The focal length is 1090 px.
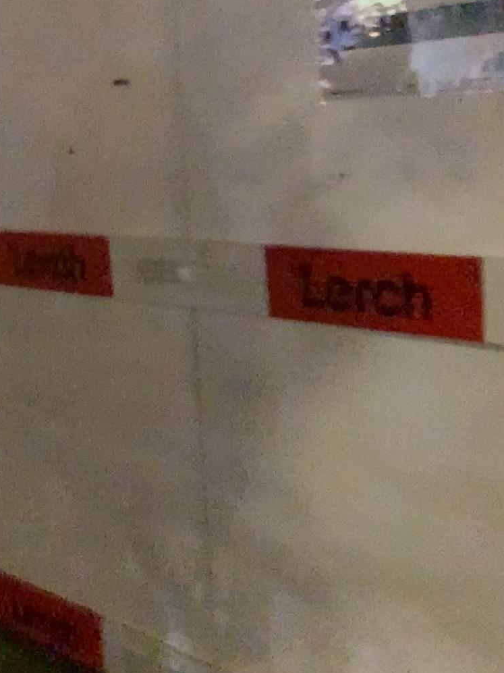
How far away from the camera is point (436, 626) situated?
81.7 inches

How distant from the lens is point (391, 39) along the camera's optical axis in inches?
74.3

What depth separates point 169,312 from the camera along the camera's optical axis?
2447mm

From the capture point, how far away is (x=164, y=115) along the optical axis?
2.34 metres

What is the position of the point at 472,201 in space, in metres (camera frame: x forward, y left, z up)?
(1.84, -0.37, 0.23)

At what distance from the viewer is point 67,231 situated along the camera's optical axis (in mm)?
2657

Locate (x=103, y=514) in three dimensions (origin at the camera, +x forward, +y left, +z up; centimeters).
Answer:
(277, 38, -45)

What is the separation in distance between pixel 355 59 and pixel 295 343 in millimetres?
576

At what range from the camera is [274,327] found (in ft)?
7.24

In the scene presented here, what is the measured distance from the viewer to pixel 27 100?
2670mm

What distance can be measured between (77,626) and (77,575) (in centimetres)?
13

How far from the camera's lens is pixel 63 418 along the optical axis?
2827 millimetres

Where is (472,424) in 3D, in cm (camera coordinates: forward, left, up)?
(193, -39, -15)

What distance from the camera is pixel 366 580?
218 centimetres
